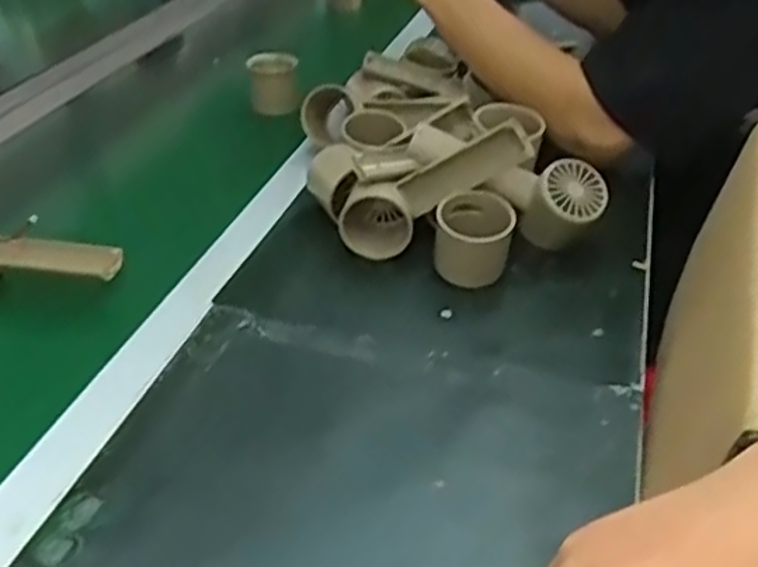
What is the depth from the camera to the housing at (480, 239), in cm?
62.5
